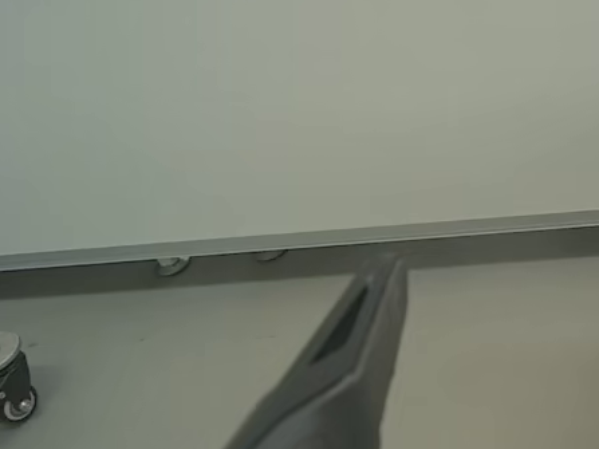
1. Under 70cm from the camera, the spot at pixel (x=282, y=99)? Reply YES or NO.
YES
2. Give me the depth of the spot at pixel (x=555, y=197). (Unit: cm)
59.4
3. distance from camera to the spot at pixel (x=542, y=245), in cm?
67.9
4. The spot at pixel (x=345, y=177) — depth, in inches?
24.9
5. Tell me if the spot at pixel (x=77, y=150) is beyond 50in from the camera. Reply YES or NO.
NO
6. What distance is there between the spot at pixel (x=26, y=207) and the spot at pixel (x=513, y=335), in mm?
490
